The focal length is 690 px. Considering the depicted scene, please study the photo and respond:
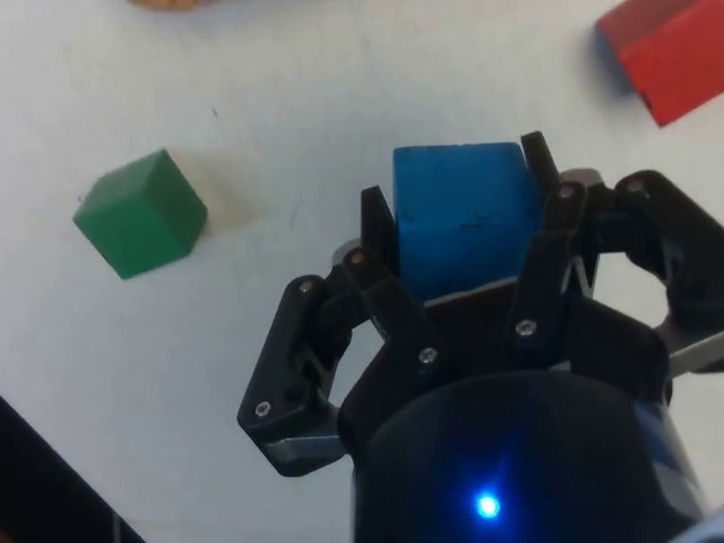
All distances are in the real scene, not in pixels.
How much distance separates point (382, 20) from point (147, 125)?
0.501 ft

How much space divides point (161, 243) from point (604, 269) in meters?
0.286

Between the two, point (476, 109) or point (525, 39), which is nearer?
point (525, 39)

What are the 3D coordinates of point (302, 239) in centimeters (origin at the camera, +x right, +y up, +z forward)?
(-4.1, 3.0, 45.8)

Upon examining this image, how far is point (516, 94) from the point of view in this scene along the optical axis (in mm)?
390

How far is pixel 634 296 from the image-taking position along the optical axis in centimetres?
47.6

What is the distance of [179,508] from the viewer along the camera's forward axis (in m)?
0.657

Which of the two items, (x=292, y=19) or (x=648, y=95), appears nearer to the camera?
(x=648, y=95)

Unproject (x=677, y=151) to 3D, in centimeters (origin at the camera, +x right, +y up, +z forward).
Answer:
(18.4, 7.8, 40.8)

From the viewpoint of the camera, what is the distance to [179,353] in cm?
52.9

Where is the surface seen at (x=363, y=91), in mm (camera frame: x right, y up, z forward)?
(0, 110, 393)

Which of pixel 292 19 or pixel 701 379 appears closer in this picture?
pixel 292 19

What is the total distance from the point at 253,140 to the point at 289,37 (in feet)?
0.219

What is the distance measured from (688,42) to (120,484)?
1.882 feet

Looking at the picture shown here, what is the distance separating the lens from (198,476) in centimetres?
62.5

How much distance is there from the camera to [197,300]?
495 mm

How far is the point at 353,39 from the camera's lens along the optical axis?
1.231 feet

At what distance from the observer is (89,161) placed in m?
0.429

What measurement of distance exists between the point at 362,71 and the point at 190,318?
22.6cm

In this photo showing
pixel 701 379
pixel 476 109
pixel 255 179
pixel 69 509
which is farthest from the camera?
pixel 69 509

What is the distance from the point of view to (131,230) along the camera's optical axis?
0.398m

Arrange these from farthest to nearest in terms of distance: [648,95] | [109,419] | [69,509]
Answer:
1. [69,509]
2. [109,419]
3. [648,95]

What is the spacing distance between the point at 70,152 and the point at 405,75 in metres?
0.210
